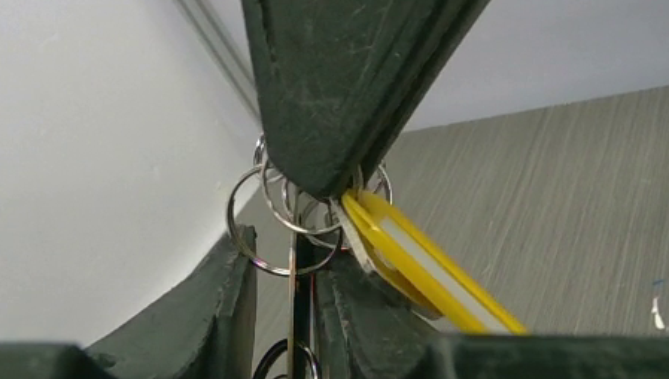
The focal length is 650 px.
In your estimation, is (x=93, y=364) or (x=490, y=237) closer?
(x=93, y=364)

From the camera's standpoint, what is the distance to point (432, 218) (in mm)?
658

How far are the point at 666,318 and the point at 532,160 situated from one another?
0.785 ft

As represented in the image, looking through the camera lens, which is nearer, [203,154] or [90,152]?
[90,152]

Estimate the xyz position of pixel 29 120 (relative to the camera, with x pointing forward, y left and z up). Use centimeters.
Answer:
(71.2, 35.0, 7.9)

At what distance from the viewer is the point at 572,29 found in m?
0.670

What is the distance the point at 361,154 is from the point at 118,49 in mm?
782

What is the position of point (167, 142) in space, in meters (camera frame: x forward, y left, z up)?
(0.853, 0.226, 0.063)

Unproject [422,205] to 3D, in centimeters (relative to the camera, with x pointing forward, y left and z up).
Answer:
(68.4, -9.0, -1.6)

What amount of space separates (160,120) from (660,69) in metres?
0.590

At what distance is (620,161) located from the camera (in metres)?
0.583

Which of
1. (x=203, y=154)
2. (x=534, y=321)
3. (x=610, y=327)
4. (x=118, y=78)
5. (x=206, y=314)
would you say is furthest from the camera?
(x=203, y=154)

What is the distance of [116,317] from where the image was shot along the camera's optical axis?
774mm

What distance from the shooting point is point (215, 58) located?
922 mm

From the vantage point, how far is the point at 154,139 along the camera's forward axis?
0.837 m

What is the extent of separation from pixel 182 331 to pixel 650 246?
484 millimetres

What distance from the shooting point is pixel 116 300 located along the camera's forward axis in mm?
777

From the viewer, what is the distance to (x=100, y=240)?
76.8cm

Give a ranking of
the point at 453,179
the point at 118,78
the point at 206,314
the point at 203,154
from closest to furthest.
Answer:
the point at 206,314 → the point at 453,179 → the point at 118,78 → the point at 203,154

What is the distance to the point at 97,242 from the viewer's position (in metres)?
0.765

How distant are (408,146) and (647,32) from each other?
11.21 inches

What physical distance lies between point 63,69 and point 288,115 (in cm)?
73.5

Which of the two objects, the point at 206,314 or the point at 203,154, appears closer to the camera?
the point at 206,314
